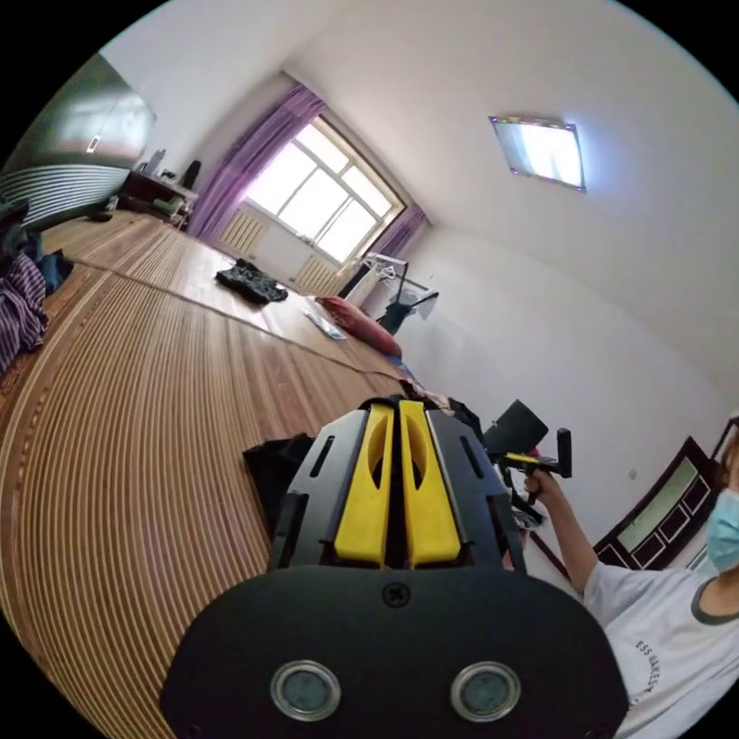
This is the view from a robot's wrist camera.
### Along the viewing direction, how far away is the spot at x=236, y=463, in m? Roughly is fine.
0.44 m or so.

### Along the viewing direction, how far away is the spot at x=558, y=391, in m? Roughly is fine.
3.05 m or so.

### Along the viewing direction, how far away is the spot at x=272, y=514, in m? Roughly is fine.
0.38 m or so.

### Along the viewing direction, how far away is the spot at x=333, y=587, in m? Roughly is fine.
0.04 m or so.

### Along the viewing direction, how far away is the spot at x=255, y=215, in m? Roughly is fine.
3.97 m or so.

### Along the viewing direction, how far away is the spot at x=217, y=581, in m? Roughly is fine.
0.23 m or so.

